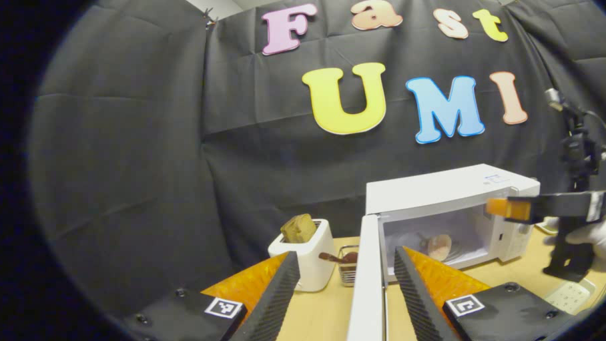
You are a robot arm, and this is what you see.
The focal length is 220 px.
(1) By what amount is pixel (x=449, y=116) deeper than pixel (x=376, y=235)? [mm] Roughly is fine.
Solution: 400 mm
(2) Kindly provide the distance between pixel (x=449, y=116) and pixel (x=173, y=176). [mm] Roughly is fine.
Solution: 1146 mm
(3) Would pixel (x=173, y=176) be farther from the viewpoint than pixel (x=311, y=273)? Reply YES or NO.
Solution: YES
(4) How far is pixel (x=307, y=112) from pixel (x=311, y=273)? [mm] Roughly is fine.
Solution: 642 mm
